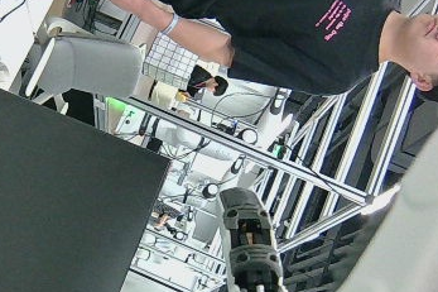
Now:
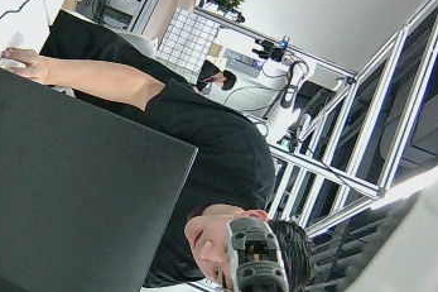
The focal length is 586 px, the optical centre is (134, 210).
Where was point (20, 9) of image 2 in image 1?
[3, 18]
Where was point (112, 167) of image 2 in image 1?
[86, 178]
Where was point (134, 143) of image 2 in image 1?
[108, 154]
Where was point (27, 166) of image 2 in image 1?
[1, 177]
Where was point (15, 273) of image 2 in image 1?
out of view
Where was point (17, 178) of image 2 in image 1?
out of view
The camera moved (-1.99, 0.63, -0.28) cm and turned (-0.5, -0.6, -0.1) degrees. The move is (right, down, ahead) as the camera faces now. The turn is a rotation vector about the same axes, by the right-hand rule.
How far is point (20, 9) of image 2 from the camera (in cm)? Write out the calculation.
Same point in image 1: (3, 18)
Lens distortion: small
With the camera's turn undone = (3, 18) rotated by (0.5, 0.6, 0.1) degrees = (9, 13)
Parallax in x = 9 − 20 = -11 px
Pixels from centre = 9 − 134 = -125 px
Depth = (focal length × move right − pixels from centre × move ahead) / parallax = (586 × (-1.99) − (-125) × (-0.28)) / (-11) = (-1166.14 − 35) / (-11) = -1201.14 / (-11) = 109.2 cm
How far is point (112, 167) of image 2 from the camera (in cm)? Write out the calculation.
Same point in image 1: (86, 178)
Lens distortion: small
With the camera's turn undone = (86, 178) rotated by (0.5, 0.6, 0.1) degrees = (92, 173)
Parallax in x = 92 − 112 = -20 px
Pixels from centre = 92 − 134 = -42 px
Depth = (focal length × move right − pixels from centre × move ahead) / parallax = (586 × (-1.99) − (-42) × (-0.28)) / (-20) = (-1166.14 − 11.76) / (-20) = -1177.9 / (-20) = 58.9 cm
